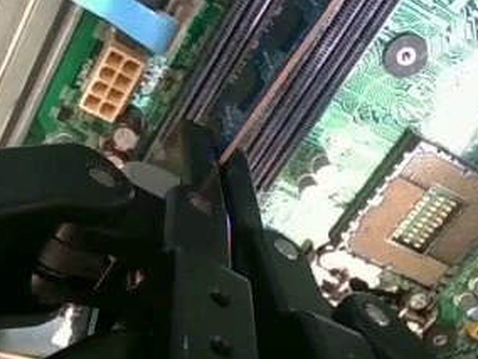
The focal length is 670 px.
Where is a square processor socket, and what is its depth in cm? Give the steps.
Position in the image: (428, 211)
Edge pixels: (388, 269), (461, 162)
Size in the image = sqrt((461 - 388)**2 + (269 - 162)**2) = 130 px
True size ~ 4.0 cm
Distance from the camera = focal length * true size / size in the image = 670 * 4.0 / 130 = 20.6 cm
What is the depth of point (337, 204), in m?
0.20
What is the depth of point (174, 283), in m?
0.09
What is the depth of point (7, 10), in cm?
18.0
